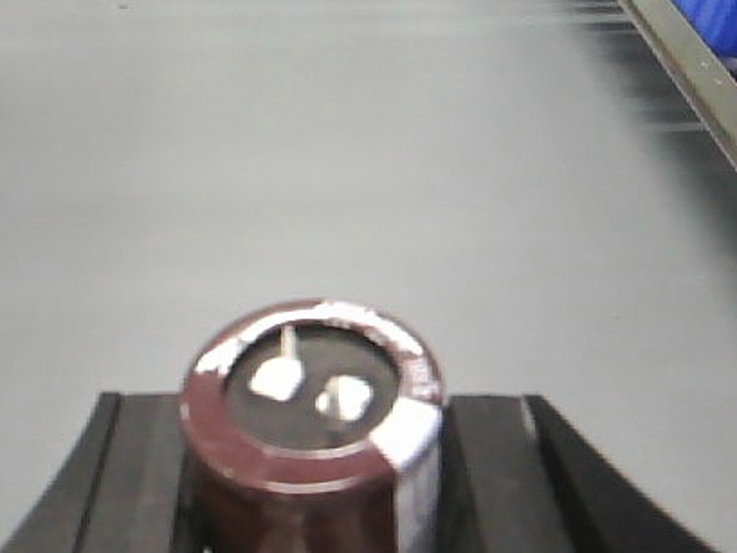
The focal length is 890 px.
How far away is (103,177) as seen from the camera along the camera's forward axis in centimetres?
188.0

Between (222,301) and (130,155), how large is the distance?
0.543 meters

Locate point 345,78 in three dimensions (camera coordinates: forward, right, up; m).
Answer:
(2.250, -0.059, 0.508)

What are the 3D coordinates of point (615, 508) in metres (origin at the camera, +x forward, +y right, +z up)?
(0.099, 0.026, -0.025)

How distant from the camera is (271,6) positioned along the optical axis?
8.446ft

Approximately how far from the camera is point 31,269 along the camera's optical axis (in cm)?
164.5

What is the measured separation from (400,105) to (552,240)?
552 millimetres

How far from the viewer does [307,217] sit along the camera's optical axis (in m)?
1.787

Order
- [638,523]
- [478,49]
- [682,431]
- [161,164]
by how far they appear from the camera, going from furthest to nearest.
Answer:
[478,49]
[161,164]
[682,431]
[638,523]

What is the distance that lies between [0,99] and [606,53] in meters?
1.589

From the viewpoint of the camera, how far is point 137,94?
7.081ft

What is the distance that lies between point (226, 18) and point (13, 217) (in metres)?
1.010

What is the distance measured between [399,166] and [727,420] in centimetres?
81.9

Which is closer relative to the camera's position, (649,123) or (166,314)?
(166,314)

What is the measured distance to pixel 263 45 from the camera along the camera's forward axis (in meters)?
2.380

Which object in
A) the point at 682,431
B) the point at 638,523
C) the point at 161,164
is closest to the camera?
the point at 638,523

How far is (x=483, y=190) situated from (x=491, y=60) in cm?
57.6

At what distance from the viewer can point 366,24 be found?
2.494m

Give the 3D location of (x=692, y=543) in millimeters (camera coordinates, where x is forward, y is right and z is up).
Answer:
(96, 33, -27)

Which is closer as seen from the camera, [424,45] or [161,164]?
[161,164]

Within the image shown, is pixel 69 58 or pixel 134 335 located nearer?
pixel 134 335

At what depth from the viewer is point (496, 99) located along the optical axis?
2184 millimetres

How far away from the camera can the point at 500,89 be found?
2.224m
